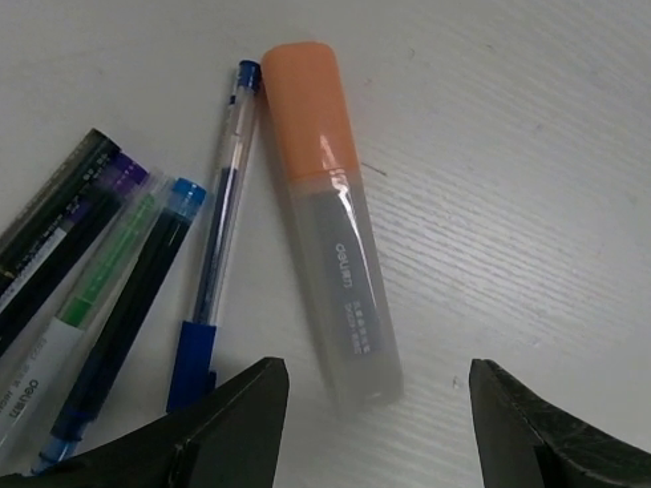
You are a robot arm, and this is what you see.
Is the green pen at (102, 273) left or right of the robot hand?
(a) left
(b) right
(a)

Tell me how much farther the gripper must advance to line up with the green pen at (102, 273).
2.4 centimeters.

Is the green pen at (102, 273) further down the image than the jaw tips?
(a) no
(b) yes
(a)

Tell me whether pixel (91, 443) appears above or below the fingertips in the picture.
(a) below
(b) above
(a)

